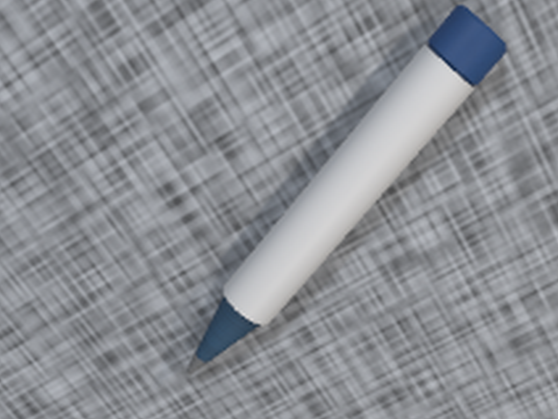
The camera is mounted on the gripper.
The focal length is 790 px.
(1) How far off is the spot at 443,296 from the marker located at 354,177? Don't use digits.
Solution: five centimetres
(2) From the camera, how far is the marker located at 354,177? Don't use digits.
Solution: twenty-one centimetres
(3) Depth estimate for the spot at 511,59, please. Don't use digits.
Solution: twenty-one centimetres
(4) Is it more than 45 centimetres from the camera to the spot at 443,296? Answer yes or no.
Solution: no
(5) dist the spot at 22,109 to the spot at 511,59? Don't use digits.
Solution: thirteen centimetres
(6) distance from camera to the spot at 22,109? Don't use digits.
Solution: twenty-two centimetres
